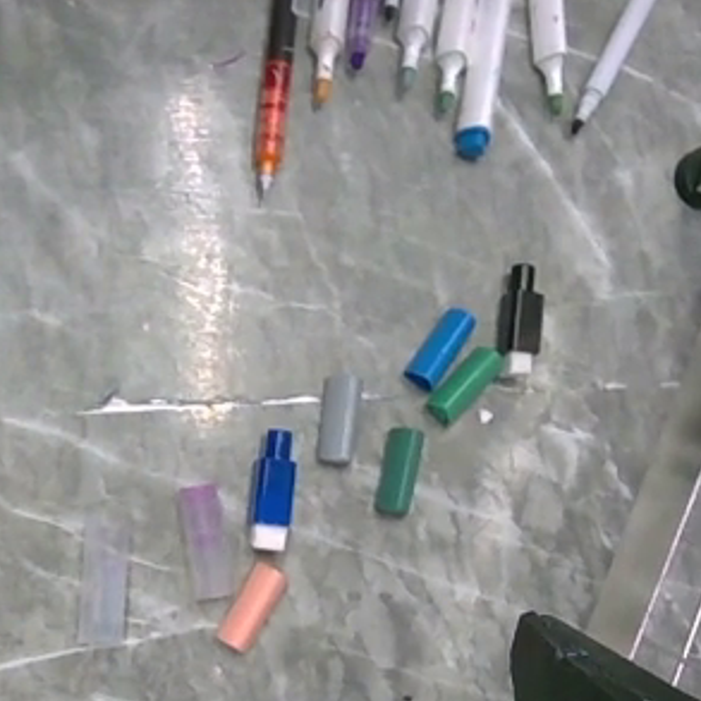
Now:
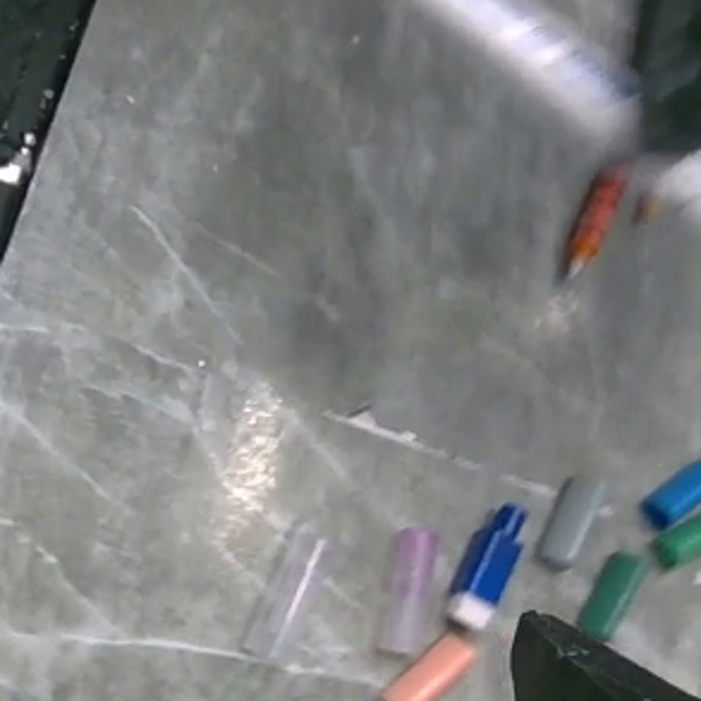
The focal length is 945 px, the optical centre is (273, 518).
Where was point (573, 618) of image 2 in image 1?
[372, 501]
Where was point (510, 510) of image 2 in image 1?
[275, 434]
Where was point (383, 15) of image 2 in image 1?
out of view
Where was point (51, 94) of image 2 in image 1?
out of view
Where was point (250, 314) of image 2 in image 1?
out of view
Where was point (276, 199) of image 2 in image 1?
out of view
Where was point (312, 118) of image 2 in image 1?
out of view
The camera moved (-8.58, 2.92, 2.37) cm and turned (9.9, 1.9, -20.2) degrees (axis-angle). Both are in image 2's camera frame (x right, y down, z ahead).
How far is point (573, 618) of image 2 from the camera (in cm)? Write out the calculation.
Match in image 1: (372, 501)
Lens distortion: small
With the camera's turn undone = (372, 501) rotated by (-9.9, -1.9, 20.2) degrees = (313, 692)
Shift in x = 313 - 573 = -260 px
Pixels from centre = 313 - 273 = 40 px
Depth = (focal length * move right - pixels from centre * move ahead) / shift = (945 * (-8.58) - 40 * 2.37) / (-260) = (-8108.1 - 94.8) / (-260) = -8202.9 / (-260) = 31.5 cm
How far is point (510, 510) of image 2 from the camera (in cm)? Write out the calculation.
Match in image 1: (275, 434)
Lens distortion: small
With the camera's turn undone = (275, 434) rotated by (-9.9, -1.9, 20.2) degrees = (245, 595)
Shift in x = 245 - 510 = -265 px
Pixels from centre = 245 - 273 = -28 px
Depth = (focal length * move right - pixels from centre * move ahead) / shift = (945 * (-8.58) - (-28) * 2.37) / (-265) = (-8108.1 - (-66.36)) / (-265) = -8041.74 / (-265) = 30.3 cm
